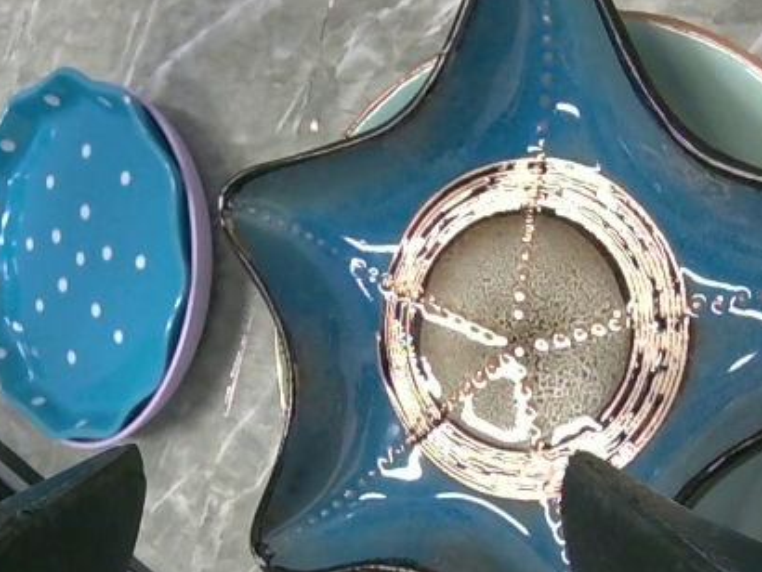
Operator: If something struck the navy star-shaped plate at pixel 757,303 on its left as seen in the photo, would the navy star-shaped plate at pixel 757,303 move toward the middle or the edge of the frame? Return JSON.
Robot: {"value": "the edge"}
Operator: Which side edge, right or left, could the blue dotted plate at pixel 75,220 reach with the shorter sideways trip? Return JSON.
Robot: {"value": "left"}
